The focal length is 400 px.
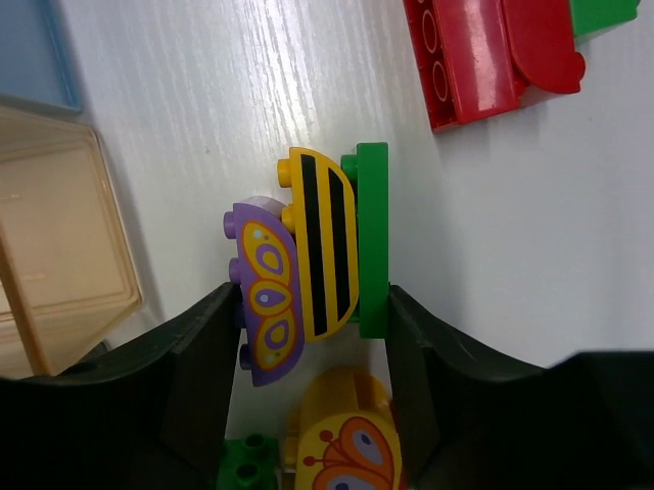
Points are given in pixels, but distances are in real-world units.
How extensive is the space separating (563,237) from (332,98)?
4.22 inches

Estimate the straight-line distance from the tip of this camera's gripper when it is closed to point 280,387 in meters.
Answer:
0.050

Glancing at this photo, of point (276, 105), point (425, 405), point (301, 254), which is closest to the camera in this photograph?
point (425, 405)

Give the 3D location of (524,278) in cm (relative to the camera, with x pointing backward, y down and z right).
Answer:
(-16.4, 1.3, 8.0)

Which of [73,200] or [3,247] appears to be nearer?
[3,247]

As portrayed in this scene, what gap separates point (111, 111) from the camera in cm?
14.8

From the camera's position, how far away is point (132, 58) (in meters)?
0.145

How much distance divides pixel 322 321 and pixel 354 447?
0.049 meters

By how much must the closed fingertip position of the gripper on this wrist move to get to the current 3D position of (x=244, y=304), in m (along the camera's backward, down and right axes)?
(0.019, 0.001, -0.021)

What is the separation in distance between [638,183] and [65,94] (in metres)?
0.219

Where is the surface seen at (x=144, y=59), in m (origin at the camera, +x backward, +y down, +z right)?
(-0.145, -0.068, -0.068)

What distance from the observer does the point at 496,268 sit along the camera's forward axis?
0.534 feet

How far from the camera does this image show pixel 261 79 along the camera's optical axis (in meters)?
0.147

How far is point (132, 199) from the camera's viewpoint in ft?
0.507

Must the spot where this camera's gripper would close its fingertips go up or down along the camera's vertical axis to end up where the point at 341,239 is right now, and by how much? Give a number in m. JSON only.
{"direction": "up", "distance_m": 0.020}

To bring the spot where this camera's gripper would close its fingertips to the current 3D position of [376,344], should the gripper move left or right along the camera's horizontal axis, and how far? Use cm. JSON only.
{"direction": "right", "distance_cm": 2.6}

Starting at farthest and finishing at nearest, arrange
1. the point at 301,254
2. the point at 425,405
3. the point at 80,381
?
the point at 301,254, the point at 425,405, the point at 80,381

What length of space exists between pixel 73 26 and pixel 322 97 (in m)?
0.092

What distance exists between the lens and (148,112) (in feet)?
0.487

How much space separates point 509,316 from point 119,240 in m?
0.161

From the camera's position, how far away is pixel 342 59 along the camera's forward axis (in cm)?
14.6

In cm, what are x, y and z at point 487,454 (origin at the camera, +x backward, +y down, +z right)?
(-5.8, 3.1, 2.3)

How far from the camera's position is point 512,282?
0.164 metres

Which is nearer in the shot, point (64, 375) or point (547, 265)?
point (64, 375)

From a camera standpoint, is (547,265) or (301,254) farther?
(547,265)

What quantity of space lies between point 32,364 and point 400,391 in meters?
0.097

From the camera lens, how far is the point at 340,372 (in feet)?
0.548
